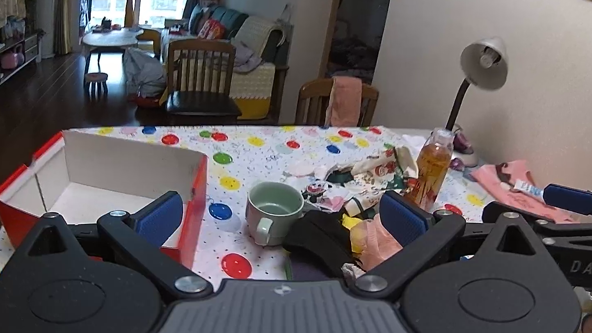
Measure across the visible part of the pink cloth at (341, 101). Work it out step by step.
Physical size: about 15.5 cm
Edge pixels: (329, 100), (361, 103)
Apparent size = sqrt((361 - 329)^2 + (103 - 100)^2) = 32 px
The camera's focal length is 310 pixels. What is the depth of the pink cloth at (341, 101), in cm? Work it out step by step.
Distance = focal length * physical size / apparent size = 310 * 15.5 / 32 = 150.2 cm
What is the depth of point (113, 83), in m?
3.038
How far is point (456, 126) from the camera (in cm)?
93.9
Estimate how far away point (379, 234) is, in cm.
40.3
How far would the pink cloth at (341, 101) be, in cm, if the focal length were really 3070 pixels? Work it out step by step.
Distance = focal length * physical size / apparent size = 3070 * 15.5 / 32 = 1487.0 cm
